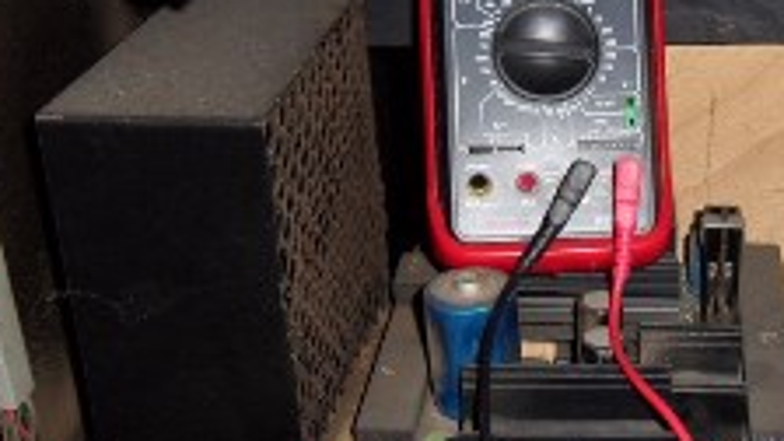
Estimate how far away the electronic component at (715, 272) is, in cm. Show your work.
Edges: (718, 205), (709, 323)
Real span ~ 5.1 cm
Span in pixels = sqrt((718 - 709)**2 + (323 - 205)**2) = 118 px
Focal length ~ 1270 px
Distance = focal length * real span / span in pixels = 1270 * 5.1 / 118 = 54.9 cm
